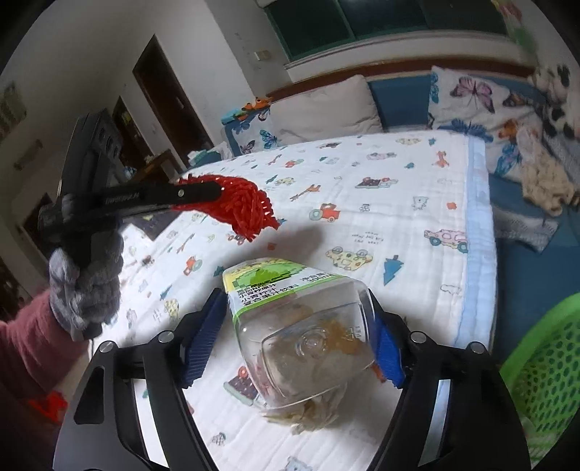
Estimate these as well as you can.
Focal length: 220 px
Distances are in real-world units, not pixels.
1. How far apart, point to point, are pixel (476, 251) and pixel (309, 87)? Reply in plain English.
Straight-line distance, pixel (476, 251) to pixel (309, 87): 1.549 m.
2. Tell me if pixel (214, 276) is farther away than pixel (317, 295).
yes
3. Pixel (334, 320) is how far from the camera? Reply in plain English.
Pixel (334, 320) appears at a camera distance of 0.098 m.
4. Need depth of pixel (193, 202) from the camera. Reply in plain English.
The photo places pixel (193, 202) at a depth of 0.178 m.
